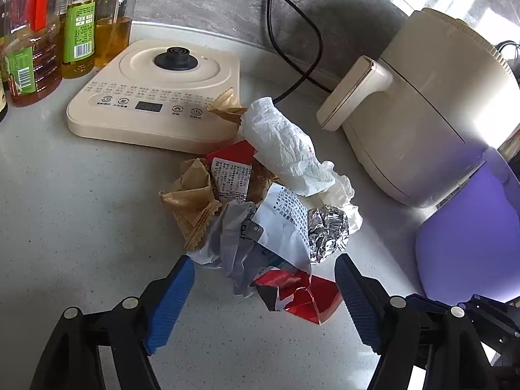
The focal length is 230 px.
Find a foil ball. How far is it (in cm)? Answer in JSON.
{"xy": [328, 228], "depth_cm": 15.5}
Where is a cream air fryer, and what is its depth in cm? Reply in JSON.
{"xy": [433, 117], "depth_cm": 18.6}
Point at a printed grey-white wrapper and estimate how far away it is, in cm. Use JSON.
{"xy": [259, 235], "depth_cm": 10.9}
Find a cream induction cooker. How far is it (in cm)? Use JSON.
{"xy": [156, 95], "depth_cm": 18.4}
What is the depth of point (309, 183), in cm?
12.6
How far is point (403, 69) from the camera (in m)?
0.207
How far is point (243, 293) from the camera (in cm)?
11.9
